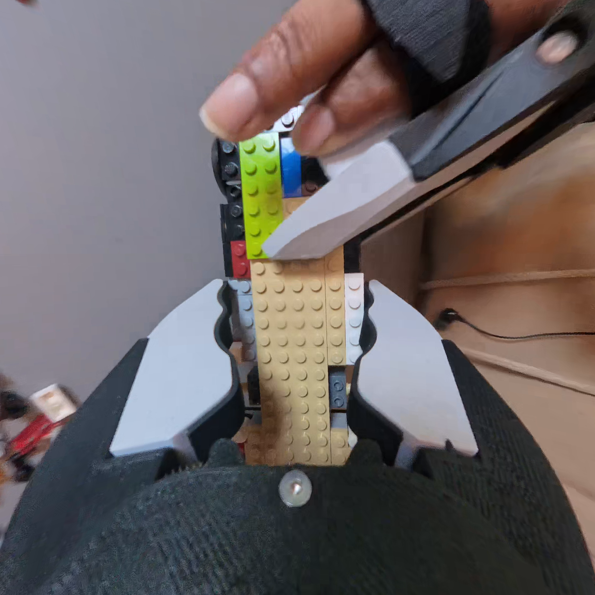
<question>Find the depth of the spot at (61, 306). I need it in meters.</question>
<answer>0.126</answer>
<question>Report the depth value at the spot at (398, 169). I need it in meters.</question>
<answer>0.077</answer>
<question>Based on this photo, what's the distance between the spot at (61, 306) and the spot at (149, 107), in meters?</question>
<answer>0.104</answer>
<question>dist the spot at (239, 249) to the spot at (459, 234), in meters?</question>
<answer>0.219</answer>
<question>Which is more close to camera, the spot at (239, 249) or the spot at (459, 234)?</question>
<answer>spot at (239, 249)</answer>
<question>Is the spot at (499, 152) at a shallower depth than the spot at (149, 107)? Answer yes or no.</question>
<answer>Yes</answer>
<question>Find the real distance, not the image one, between the spot at (398, 169) and the spot at (499, 152). I need it in meters.</question>
<answer>0.069</answer>
<question>What's the range from the camera to the spot at (89, 365), in meters?</question>
<answer>0.135</answer>
